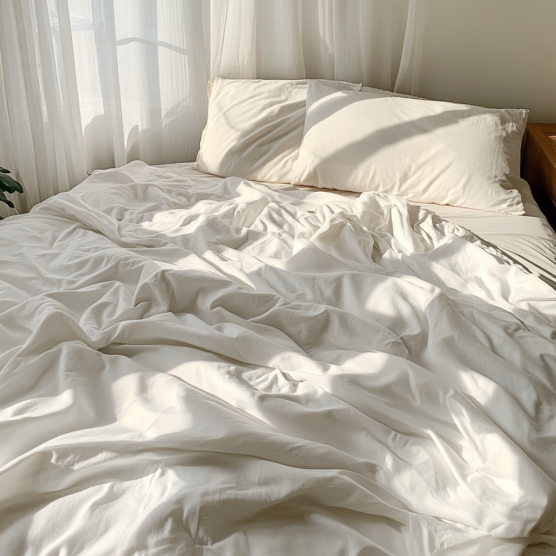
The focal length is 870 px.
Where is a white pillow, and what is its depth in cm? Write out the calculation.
Pixel: (411, 148)
Edges: (303, 133), (518, 163)
Size in pixels = √((518 - 303)² + (163 - 133)²) = 217 px
True size ≈ 68.0 cm
Depth = focal length × true size / size in pixels = 870 × 68.0 / 217 = 272.6 cm
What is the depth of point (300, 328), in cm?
200.7
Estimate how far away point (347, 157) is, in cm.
277.4
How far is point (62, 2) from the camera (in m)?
2.975
